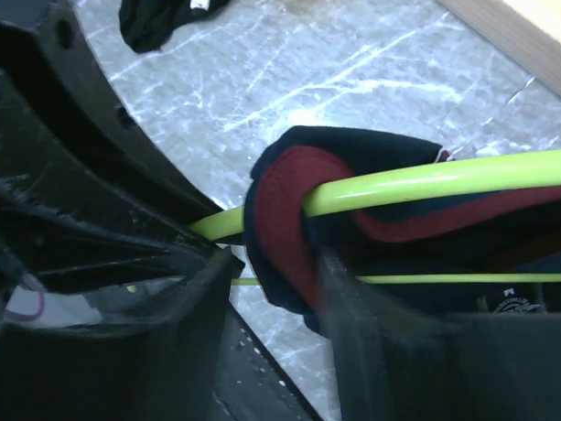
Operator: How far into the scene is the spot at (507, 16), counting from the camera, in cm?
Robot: about 31 cm
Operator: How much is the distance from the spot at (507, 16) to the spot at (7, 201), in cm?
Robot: about 39 cm
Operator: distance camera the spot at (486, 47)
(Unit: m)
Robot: about 0.35 m
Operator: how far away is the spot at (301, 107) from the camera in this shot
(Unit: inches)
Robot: about 15 in
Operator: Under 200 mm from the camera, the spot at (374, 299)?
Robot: yep
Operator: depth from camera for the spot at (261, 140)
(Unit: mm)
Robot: about 398 mm
